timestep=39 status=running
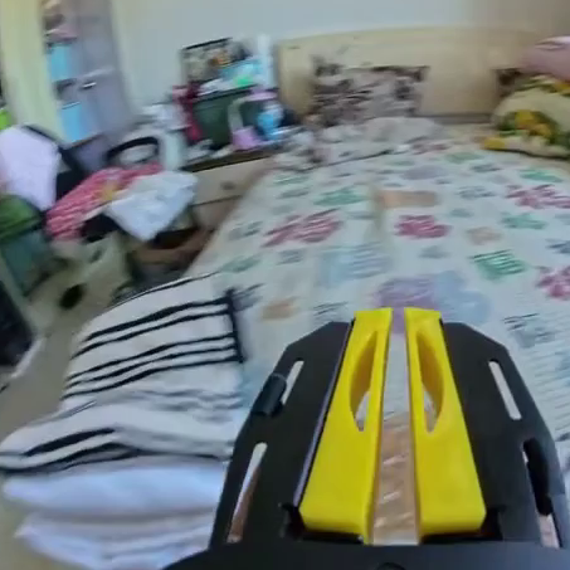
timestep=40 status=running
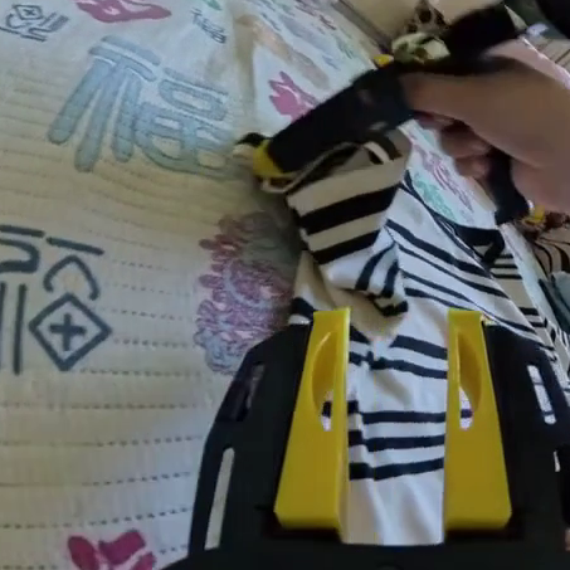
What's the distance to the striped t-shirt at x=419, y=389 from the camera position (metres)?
0.30 m
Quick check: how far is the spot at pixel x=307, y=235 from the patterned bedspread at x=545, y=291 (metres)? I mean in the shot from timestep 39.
0.77 m
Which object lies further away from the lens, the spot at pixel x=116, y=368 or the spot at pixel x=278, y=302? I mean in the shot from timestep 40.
The spot at pixel x=278, y=302
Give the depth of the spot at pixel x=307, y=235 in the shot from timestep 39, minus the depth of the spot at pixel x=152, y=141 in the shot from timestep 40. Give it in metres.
0.89 m
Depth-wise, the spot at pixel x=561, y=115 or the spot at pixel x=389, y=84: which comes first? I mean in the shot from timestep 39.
The spot at pixel x=561, y=115
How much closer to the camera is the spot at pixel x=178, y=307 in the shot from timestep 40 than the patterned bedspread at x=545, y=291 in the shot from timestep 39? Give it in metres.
0.41 m
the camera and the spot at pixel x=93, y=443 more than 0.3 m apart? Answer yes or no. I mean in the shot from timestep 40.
No
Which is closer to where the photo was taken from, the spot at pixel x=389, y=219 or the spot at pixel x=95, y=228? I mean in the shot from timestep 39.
The spot at pixel x=389, y=219
